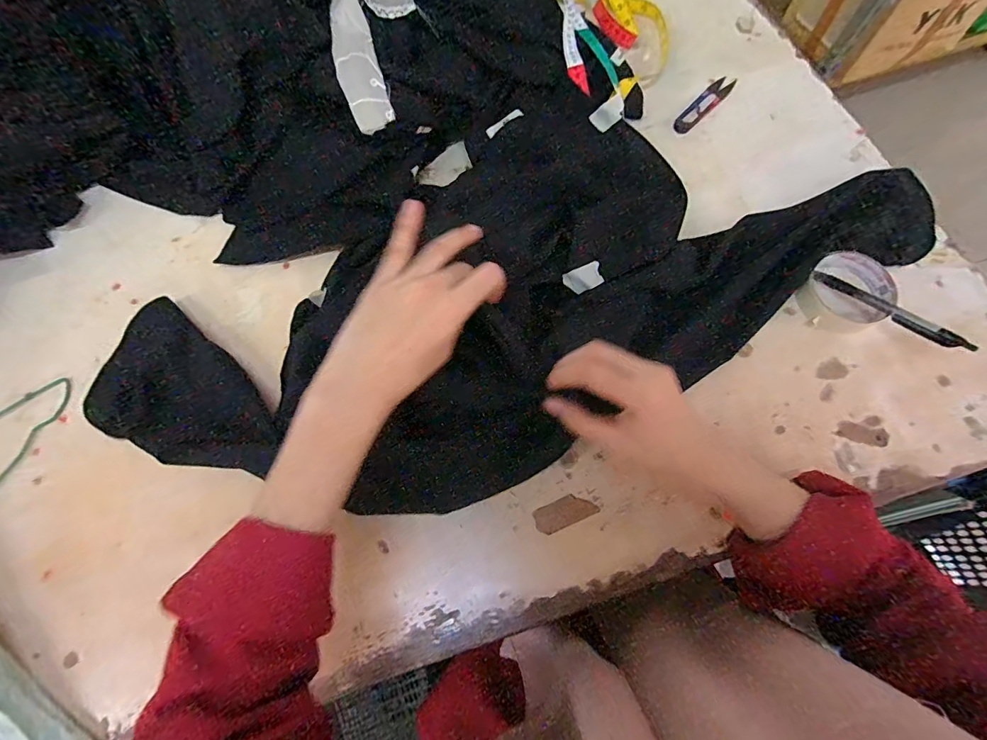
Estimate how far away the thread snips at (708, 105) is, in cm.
53.1
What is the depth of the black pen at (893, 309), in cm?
41.2
